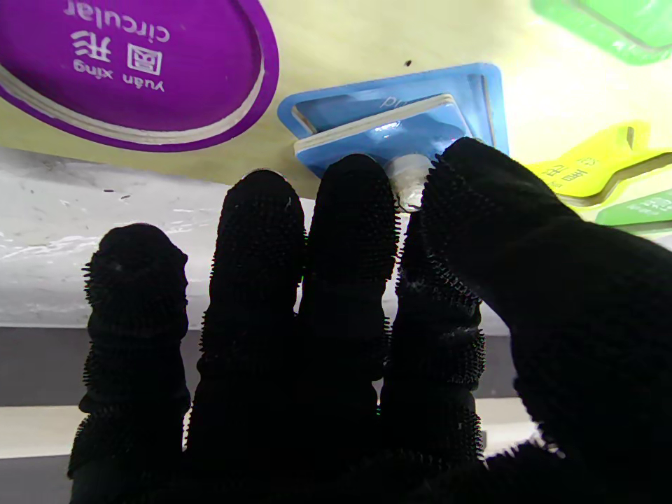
camera depth of the surface at (187, 90) = 6.7 centimetres.
the surface at (103, 194) distance to camera = 10.9 centimetres.
the surface at (372, 77) z distance from camera = 6.8 centimetres.
